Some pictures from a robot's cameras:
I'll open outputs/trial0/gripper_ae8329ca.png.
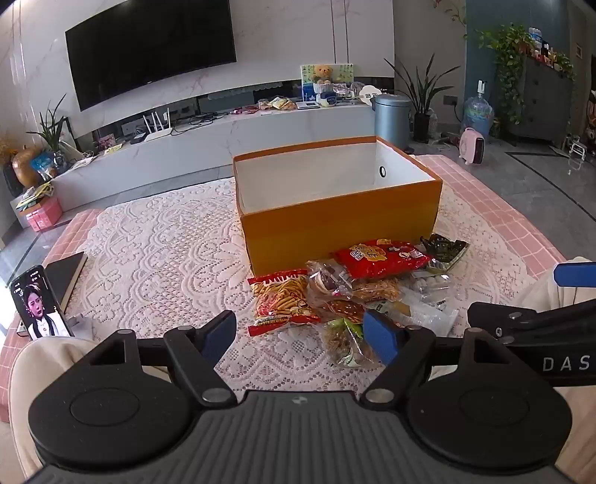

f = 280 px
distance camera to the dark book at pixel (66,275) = 425 millimetres
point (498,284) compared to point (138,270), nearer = Point (498,284)
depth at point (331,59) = 1685 millimetres
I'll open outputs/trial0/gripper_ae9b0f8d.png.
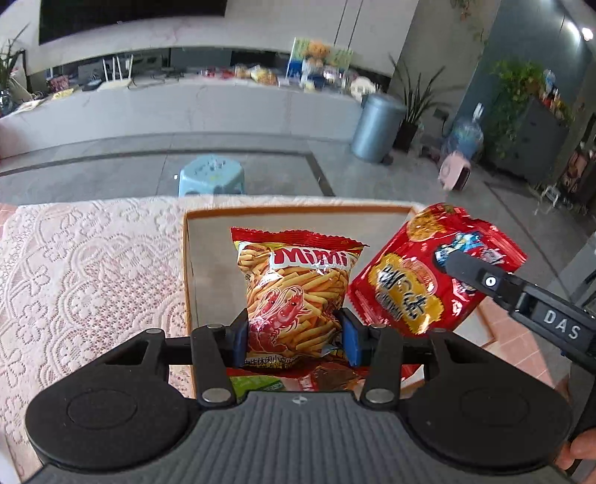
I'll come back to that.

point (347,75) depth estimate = 1536 millimetres
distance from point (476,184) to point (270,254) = 2315 millimetres
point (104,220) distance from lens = 377 millimetres
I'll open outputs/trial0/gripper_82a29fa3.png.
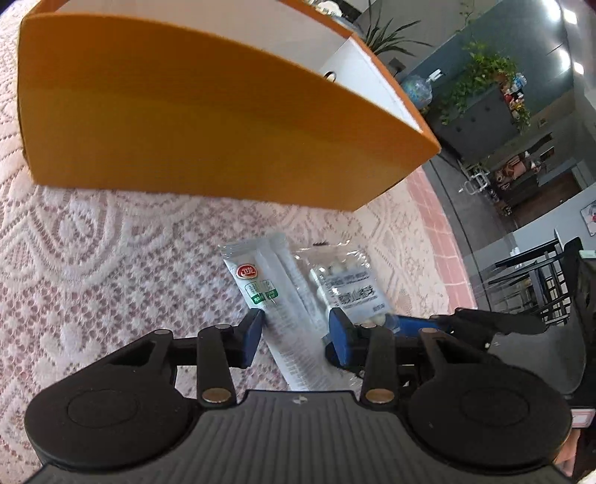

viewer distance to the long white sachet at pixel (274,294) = 181 millimetres
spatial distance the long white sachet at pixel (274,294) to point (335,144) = 108 millimetres
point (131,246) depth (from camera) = 148 millimetres
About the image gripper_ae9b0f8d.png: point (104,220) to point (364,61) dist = 1864 millimetres
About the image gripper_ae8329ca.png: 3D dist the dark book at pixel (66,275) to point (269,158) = 488 millimetres
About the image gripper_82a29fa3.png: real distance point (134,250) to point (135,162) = 53 millimetres
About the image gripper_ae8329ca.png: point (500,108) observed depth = 1947 millimetres
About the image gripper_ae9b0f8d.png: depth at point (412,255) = 196 millimetres
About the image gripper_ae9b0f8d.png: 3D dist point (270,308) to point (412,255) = 122 millimetres
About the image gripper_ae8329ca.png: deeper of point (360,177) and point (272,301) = Point (360,177)
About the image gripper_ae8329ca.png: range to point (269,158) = 503 millimetres
